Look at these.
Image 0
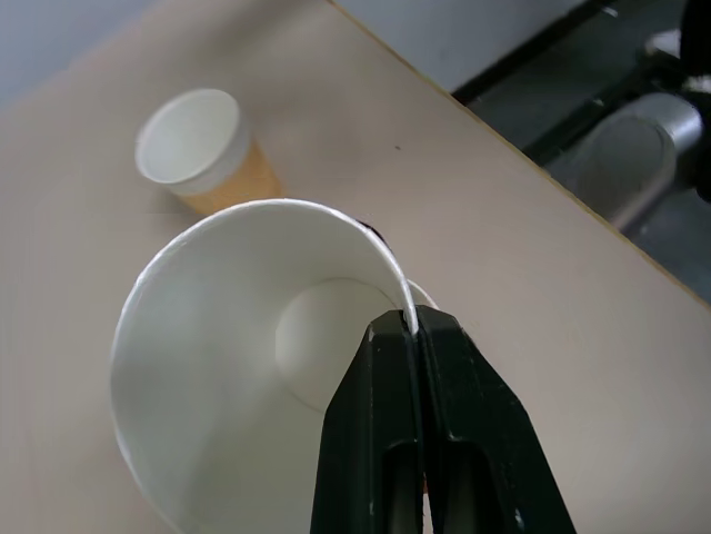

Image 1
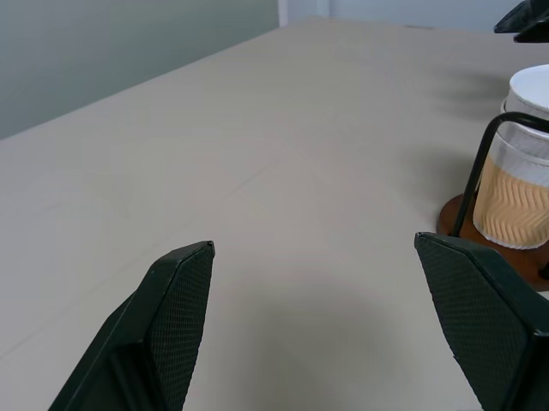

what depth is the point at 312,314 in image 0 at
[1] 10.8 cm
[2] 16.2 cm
2
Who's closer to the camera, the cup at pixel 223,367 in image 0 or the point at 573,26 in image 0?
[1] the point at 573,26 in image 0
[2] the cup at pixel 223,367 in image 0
2
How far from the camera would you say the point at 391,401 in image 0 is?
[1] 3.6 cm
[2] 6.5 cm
2
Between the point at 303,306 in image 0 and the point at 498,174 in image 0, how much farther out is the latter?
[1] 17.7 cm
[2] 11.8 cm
2
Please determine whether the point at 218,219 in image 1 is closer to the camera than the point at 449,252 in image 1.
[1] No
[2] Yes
1
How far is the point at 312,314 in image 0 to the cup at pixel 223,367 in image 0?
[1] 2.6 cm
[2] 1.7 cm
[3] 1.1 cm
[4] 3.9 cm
4
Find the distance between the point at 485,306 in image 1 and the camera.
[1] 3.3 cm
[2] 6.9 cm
2
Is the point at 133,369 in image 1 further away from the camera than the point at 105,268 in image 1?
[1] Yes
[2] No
2
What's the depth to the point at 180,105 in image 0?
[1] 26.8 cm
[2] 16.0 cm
1
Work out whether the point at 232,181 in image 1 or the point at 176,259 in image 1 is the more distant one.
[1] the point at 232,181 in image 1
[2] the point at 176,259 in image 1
1
